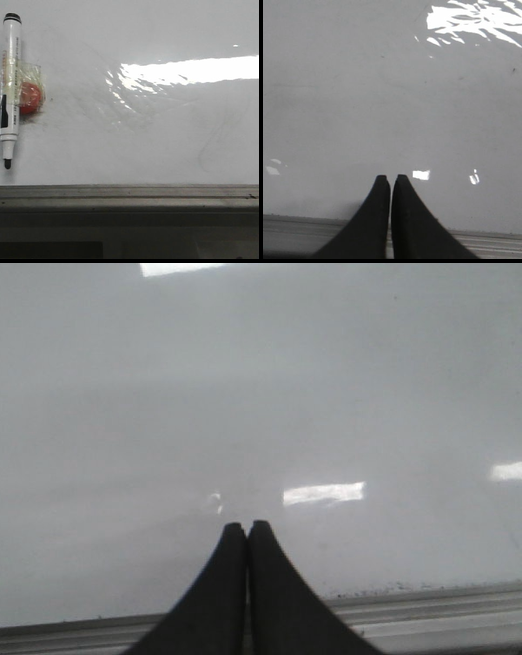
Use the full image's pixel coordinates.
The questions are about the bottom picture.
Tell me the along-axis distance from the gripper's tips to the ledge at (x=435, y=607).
The gripper's remaining advance to be level with the ledge at (x=435, y=607) is 0.022 meters.
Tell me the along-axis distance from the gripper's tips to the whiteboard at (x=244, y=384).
The gripper's remaining advance to be level with the whiteboard at (x=244, y=384) is 0.050 meters.
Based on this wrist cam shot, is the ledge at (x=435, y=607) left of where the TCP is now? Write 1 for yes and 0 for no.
0
